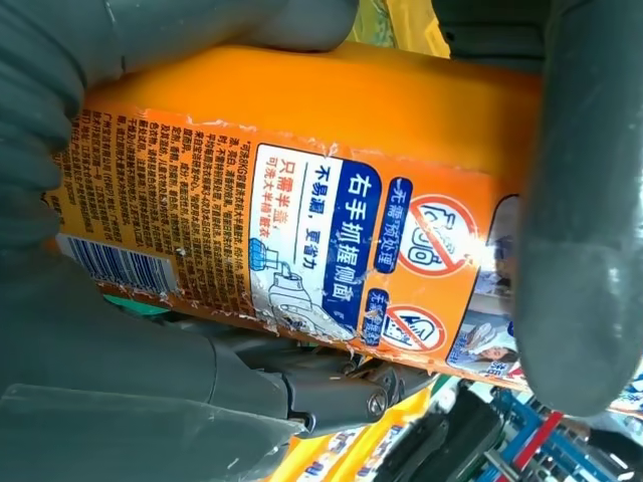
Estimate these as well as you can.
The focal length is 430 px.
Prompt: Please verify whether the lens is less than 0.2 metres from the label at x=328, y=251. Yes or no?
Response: Yes

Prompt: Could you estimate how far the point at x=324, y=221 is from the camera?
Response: About 0.084 metres

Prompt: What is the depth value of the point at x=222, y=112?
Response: About 0.084 metres

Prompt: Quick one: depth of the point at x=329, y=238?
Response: About 0.085 metres

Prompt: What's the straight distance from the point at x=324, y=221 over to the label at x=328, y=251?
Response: About 0.006 metres

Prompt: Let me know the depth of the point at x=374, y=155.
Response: About 0.078 metres

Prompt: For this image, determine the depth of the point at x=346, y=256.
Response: About 0.086 metres

